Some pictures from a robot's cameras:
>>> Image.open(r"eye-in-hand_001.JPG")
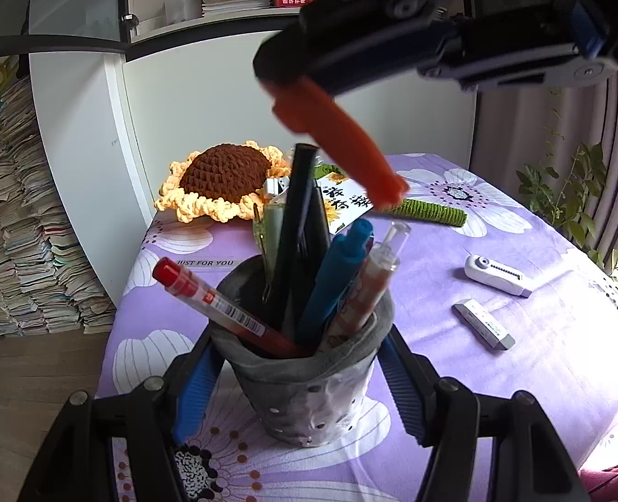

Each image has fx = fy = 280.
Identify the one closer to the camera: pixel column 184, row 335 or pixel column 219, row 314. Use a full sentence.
In the depth comparison of pixel column 184, row 335 and pixel column 219, row 314, the closer one is pixel column 219, row 314.
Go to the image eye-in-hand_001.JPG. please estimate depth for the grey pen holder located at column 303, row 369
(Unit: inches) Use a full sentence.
Looking through the camera, the grey pen holder located at column 303, row 369 is about 3.2 inches away.
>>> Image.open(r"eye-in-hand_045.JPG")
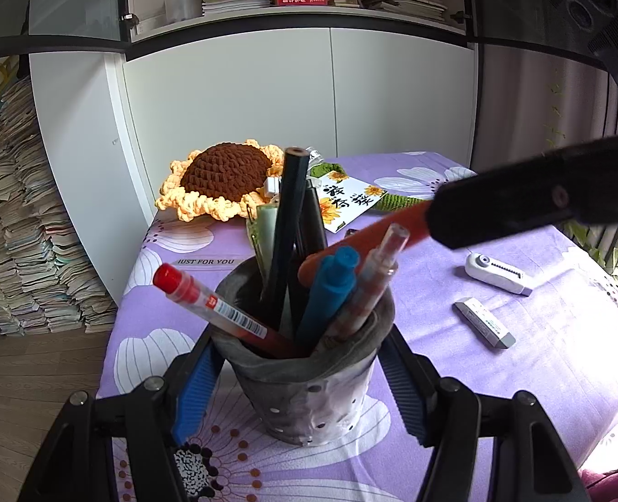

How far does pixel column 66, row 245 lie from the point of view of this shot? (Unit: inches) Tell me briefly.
The depth of pixel column 66, row 245 is 26.2 inches.
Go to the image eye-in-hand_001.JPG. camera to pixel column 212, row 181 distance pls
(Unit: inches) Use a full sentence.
Along the camera's viewing axis, pixel column 212, row 181 is 13.0 inches out.
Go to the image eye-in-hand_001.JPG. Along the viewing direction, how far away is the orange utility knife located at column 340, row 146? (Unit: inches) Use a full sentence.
The orange utility knife located at column 340, row 146 has a depth from the camera of 2.7 inches.
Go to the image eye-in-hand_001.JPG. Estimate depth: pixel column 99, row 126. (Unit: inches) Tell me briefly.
Pixel column 99, row 126 sits 18.2 inches from the camera.
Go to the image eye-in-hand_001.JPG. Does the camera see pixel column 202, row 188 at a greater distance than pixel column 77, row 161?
no
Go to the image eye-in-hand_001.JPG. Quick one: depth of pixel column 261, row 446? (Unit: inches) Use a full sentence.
The camera is separated from pixel column 261, row 446 by 5.4 inches.
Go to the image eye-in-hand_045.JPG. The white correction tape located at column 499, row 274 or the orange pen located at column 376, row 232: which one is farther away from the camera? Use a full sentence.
In terms of distance to the camera, between the white correction tape located at column 499, row 274 and the orange pen located at column 376, row 232 the larger belongs to the white correction tape.
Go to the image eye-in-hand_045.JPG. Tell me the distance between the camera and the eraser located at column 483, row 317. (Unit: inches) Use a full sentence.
The eraser located at column 483, row 317 is at a depth of 7.5 inches.
